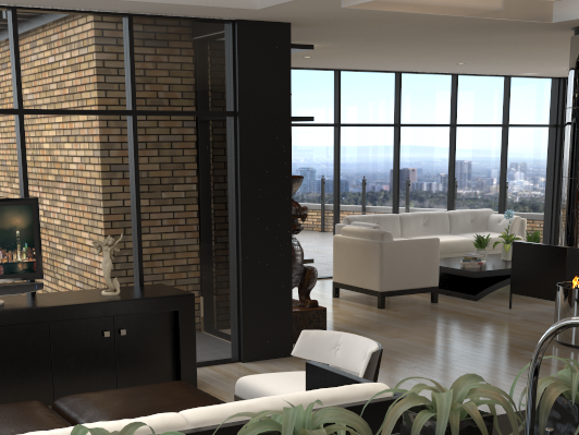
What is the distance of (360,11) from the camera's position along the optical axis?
7416 millimetres

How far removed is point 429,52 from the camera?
426 inches

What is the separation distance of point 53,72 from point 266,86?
1700 mm

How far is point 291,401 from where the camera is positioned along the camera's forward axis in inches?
150

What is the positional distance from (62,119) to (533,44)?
16.4 ft

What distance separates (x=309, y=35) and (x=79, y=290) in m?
3.32

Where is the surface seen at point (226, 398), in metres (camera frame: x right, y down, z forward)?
(-0.45, 1.30, 6.86)

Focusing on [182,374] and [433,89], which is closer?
[182,374]

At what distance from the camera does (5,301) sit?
6.68 m

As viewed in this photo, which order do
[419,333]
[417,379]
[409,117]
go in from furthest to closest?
[409,117] > [419,333] > [417,379]

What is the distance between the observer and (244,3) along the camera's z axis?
7221mm

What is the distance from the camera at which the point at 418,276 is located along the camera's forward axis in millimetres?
10875

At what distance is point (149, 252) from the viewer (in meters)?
7.65

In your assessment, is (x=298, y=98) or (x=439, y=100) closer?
(x=298, y=98)

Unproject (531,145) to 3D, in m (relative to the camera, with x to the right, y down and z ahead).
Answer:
(3.66, -1.06, 14.91)

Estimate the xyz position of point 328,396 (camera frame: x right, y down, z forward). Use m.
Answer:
(0.16, 0.73, 3.88)

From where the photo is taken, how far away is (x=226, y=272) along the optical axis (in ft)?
26.2

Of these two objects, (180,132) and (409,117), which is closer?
(180,132)

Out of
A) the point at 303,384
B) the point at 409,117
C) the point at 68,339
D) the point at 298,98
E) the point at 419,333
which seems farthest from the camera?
the point at 409,117

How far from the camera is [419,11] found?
1.99 metres

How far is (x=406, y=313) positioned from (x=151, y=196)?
380 cm

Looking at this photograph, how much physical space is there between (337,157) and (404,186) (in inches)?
48.2

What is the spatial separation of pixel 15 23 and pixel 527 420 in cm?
594
